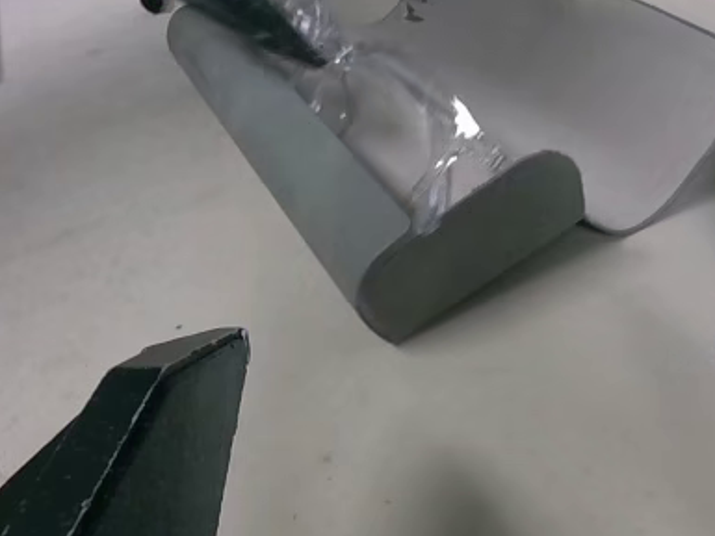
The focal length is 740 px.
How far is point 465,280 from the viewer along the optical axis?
6.55 inches

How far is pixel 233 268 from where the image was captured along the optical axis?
18.8cm

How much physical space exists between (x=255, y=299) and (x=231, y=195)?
0.043 metres

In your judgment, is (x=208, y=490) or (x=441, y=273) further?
(x=441, y=273)

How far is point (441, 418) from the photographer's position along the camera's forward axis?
0.485 feet

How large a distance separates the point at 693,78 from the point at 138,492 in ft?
0.601

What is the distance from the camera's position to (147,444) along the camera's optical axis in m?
0.072

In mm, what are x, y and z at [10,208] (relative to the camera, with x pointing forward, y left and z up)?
(218, 101, 17)

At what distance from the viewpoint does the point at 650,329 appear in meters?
0.157

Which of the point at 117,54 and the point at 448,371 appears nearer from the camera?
the point at 448,371

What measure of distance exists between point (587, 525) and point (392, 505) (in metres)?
0.035

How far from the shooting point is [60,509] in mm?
63

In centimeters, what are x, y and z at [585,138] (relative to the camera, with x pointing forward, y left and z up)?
(20.3, -6.5, 3.7)

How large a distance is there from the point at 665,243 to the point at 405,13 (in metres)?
0.134

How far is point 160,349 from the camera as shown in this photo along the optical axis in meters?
0.091

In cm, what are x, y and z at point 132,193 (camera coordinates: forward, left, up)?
(21.6, 6.5, 2.1)

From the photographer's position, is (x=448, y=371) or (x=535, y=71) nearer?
(x=448, y=371)

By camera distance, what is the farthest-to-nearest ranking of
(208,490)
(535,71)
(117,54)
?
(117,54), (535,71), (208,490)

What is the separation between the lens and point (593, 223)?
0.182 metres

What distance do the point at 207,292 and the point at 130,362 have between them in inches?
3.92

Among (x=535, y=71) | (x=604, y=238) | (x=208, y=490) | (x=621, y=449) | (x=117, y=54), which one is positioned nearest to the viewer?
(x=208, y=490)

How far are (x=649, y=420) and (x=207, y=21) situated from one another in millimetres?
167

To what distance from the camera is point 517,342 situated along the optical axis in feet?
0.525
